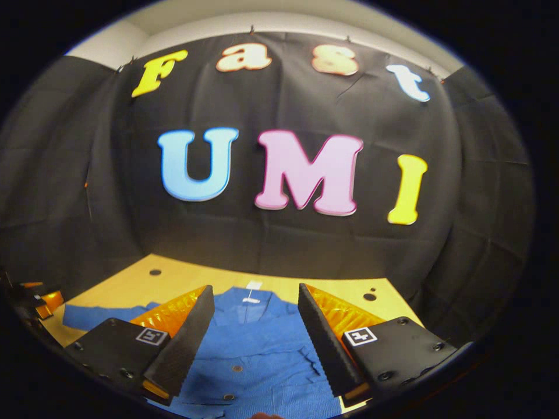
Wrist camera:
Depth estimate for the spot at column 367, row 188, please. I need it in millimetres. Roughly 646 millimetres from the viewpoint.
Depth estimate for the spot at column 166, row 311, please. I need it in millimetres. Roughly 88 millimetres from the viewpoint.
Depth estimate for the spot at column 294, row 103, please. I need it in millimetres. Roughly 590 millimetres from the viewpoint.
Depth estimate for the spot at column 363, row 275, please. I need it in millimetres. Roughly 733 millimetres from the viewpoint.
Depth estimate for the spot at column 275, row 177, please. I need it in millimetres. Roughly 650 millimetres from the viewpoint.
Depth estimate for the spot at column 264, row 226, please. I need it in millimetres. Roughly 694 millimetres from the viewpoint.
